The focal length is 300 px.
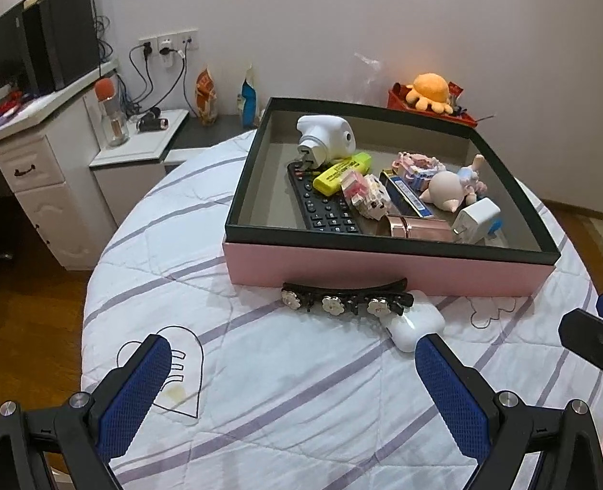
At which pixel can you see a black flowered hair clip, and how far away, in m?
[345, 300], 0.197 m

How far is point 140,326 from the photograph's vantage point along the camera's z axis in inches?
7.36

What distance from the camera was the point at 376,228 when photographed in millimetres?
246

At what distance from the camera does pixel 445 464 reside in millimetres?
134

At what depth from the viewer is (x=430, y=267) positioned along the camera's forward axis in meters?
0.199

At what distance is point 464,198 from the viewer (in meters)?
0.283

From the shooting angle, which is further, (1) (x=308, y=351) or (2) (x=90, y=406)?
(1) (x=308, y=351)

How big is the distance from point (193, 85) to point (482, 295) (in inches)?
48.04

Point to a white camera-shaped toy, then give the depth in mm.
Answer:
(326,139), 280 mm

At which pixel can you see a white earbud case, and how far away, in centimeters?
[416, 327], 18.6 centimeters

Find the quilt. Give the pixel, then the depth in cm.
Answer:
(298, 414), 15.8 cm

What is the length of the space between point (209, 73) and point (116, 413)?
122.9 centimetres

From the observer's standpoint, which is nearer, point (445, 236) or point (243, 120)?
point (445, 236)

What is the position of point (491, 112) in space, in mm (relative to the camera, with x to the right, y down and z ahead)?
(935, -651, 1122)

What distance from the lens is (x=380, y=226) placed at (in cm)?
23.5

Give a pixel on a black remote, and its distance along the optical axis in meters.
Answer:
[326, 211], 0.254 meters

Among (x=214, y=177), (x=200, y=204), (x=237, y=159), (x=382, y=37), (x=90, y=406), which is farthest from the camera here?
(x=382, y=37)

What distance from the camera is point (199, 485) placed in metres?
0.121

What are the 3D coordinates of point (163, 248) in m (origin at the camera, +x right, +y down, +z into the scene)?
(-0.119, 0.002, 0.237)

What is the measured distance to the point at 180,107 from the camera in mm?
1091

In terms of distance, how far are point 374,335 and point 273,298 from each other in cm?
7.8

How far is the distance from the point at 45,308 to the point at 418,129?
4.719 ft

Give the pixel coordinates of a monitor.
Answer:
(9, 55)
